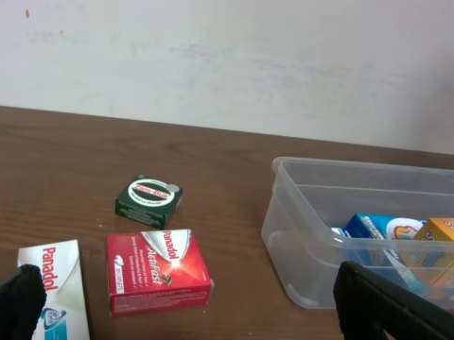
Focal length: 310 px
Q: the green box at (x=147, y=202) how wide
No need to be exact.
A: 7 centimetres
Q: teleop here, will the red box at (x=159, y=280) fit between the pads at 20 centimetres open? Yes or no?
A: yes
